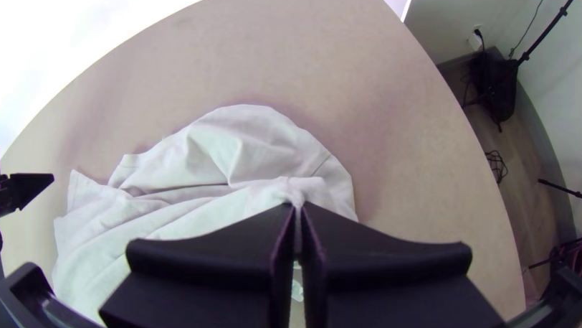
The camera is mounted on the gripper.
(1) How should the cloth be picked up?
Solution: Pinch a raised fold gently
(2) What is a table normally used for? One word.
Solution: Support
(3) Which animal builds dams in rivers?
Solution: The beaver
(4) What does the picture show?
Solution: A black gripper is held over a crumpled pale cloth on a tan, curved-edge table, with cables and dark equipment on the floor beside it.
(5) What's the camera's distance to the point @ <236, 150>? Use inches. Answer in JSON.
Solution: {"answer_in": 8.6}
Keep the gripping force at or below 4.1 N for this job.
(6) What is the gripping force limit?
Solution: 4.1 N
